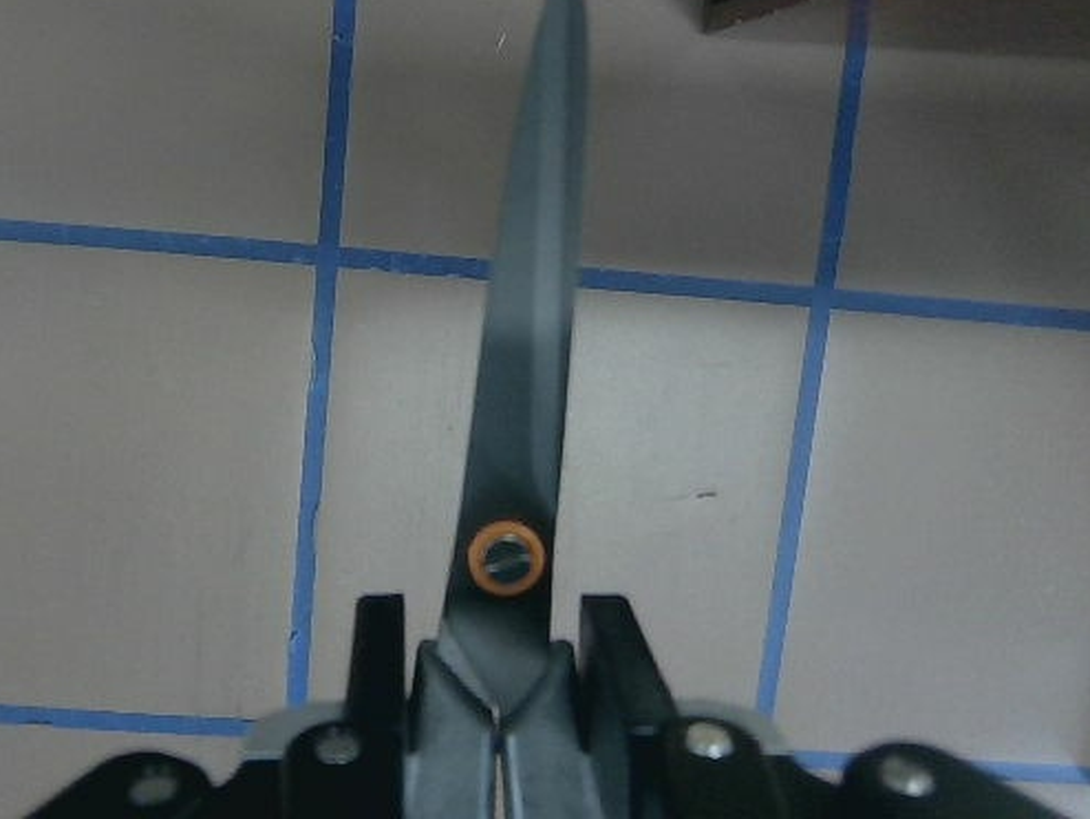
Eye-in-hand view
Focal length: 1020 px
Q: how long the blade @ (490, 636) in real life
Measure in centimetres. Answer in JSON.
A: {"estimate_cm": 9.3}
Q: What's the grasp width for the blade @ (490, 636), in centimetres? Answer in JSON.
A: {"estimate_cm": 1.2}
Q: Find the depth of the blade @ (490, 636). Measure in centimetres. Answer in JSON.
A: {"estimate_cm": 14.2}
